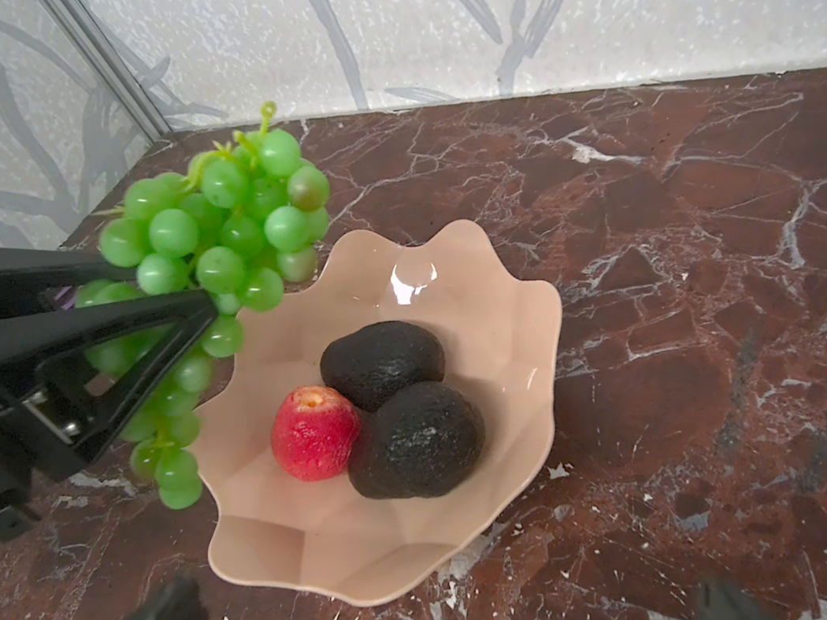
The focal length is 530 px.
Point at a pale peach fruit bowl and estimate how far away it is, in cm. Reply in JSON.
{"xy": [442, 281], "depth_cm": 40.3}
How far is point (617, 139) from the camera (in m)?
0.50
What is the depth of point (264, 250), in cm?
24.3
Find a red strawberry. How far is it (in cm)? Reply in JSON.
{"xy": [313, 432], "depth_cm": 32.6}
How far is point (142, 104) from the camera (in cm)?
83.8
